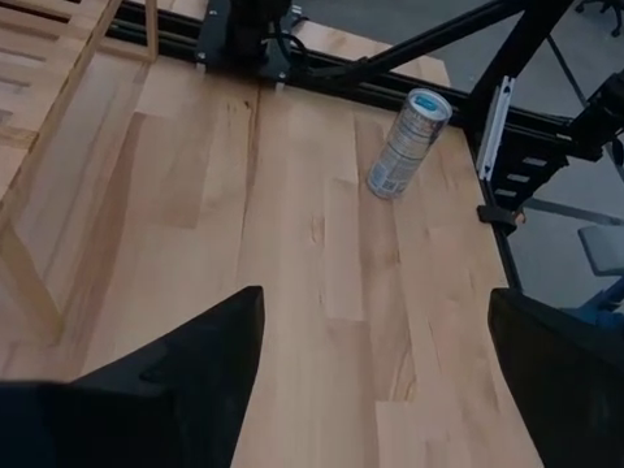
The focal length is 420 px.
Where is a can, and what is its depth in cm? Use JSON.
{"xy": [425, 115], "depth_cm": 44.7}
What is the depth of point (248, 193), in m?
0.482
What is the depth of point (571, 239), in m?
2.033
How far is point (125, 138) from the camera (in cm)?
46.8
